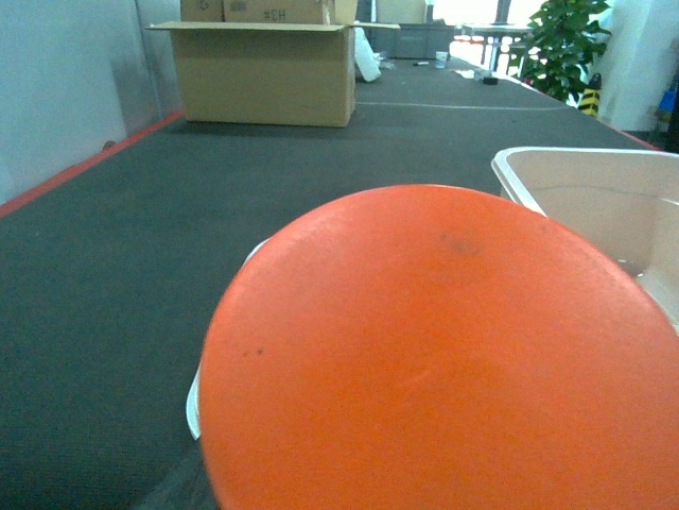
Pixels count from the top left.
Question: I'm trying to figure out if the spot at (x=156, y=337) or the orange disc at (x=446, y=361) is closer to the camera. Which?
Answer: The orange disc at (x=446, y=361)

Question: Going by depth from the camera, is the spot at (x=625, y=386) the nearer one relative to the spot at (x=351, y=175)?
Answer: Yep

Question: Quick one: depth of the spot at (x=594, y=197) in cm?
Answer: 49.3 cm

Question: What's the distance from my viewpoint to the spot at (x=320, y=287) in cm?
Answer: 7.6 cm

Question: The spot at (x=146, y=90) — depth in cm?
Answer: 118.2 cm

